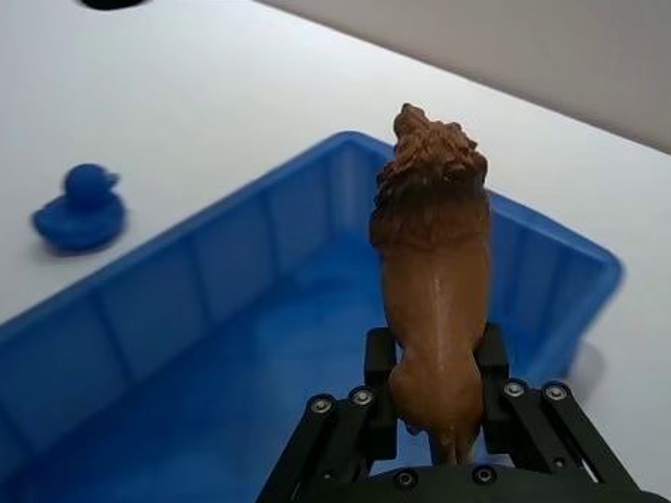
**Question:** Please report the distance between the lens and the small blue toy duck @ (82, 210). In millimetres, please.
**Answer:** About 356 millimetres.

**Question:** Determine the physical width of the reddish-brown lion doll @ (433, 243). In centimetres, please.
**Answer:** About 2.9 centimetres.

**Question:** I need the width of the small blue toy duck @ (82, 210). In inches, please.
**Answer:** About 1.6 inches.

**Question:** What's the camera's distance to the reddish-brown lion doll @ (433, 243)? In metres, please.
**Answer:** About 0.160 metres.

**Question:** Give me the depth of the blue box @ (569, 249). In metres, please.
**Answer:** About 0.285 metres.

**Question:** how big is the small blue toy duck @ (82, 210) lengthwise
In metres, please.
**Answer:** About 0.058 metres.

